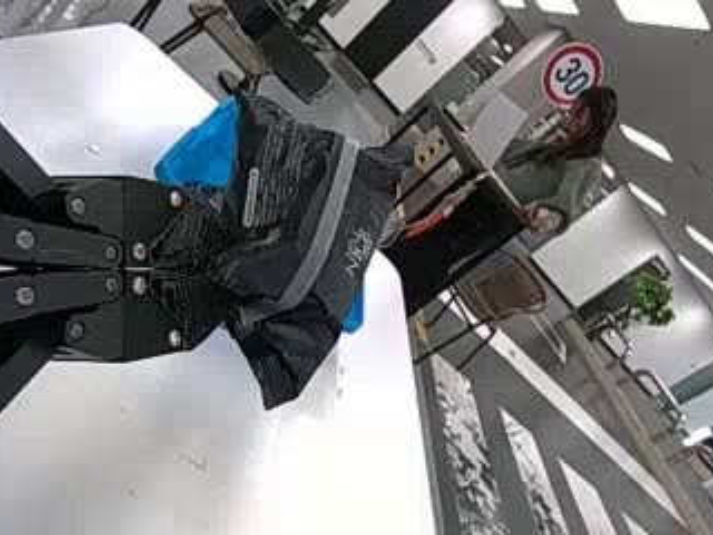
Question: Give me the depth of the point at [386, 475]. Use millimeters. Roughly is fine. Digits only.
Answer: 484

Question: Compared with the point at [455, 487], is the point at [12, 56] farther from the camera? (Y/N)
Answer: N

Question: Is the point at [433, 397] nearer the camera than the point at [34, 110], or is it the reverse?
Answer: point at [34, 110]

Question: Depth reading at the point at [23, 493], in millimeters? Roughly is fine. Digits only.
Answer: 259

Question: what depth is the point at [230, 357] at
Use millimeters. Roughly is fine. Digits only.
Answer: 434

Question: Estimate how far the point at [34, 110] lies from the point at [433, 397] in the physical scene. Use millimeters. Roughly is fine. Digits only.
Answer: 2296

